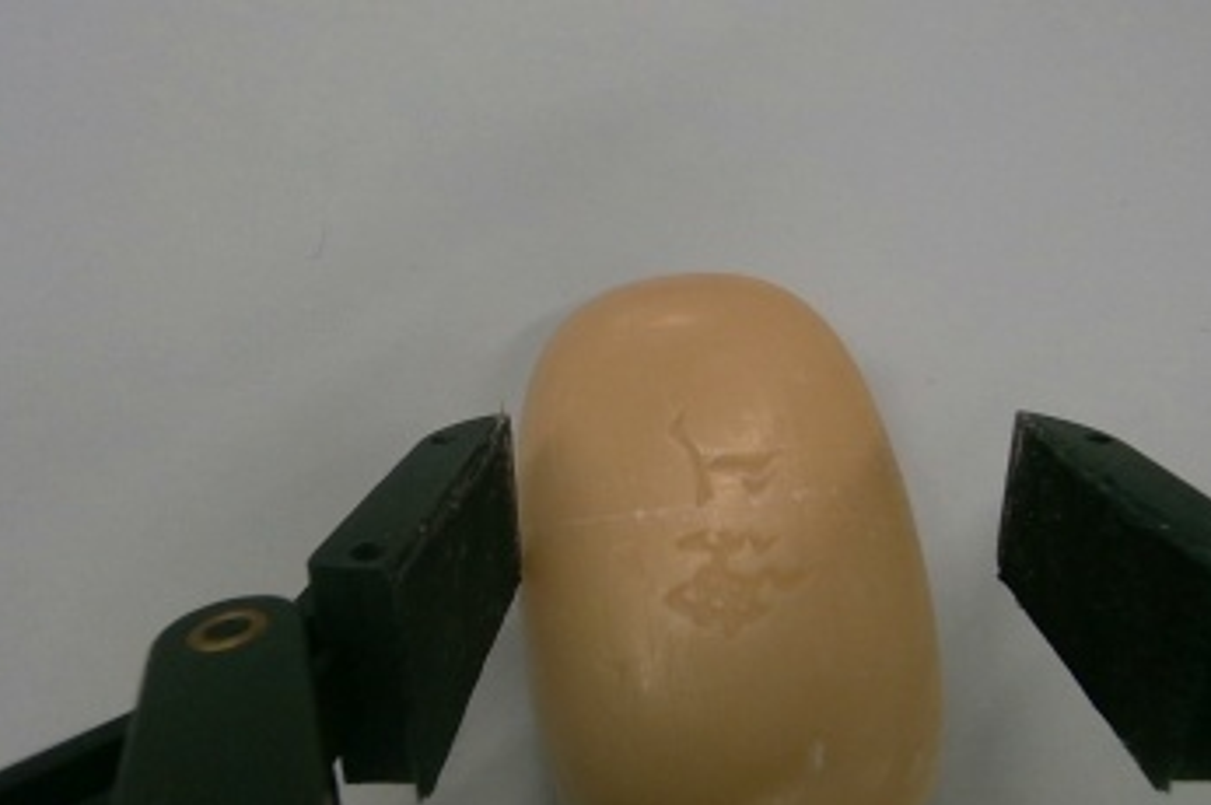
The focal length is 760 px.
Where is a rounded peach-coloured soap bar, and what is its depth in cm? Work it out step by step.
Pixel: (726, 589)
Endpoints: (525, 567), (917, 552)
Size in pixels = √((917 − 525)² + (567 − 552)²) = 392 px
Real size ≈ 4.7 cm
Distance = focal length × real size / size in pixels = 760 × 4.7 / 392 = 9.1 cm
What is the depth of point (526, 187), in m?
0.15
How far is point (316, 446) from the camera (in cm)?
13.2
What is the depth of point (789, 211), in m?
0.15
